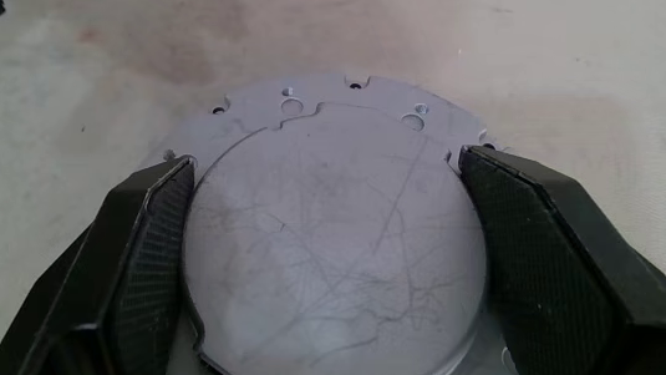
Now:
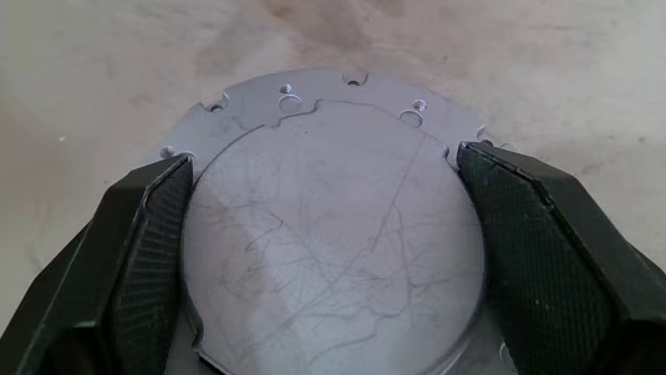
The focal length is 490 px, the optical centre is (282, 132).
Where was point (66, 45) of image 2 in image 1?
out of view
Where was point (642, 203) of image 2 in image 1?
hidden
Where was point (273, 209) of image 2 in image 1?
moved
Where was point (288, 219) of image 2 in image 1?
moved
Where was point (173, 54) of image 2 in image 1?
out of view
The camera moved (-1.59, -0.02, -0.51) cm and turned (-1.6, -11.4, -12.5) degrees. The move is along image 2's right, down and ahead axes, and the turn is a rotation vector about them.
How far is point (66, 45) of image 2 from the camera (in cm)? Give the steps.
Same point in image 1: out of view, so can't triangulate
Depth by eye ≈ 16.3 cm
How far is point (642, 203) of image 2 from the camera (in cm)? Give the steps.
Same point in image 1: hidden, so can't triangulate
Depth by eye ≈ 11.4 cm
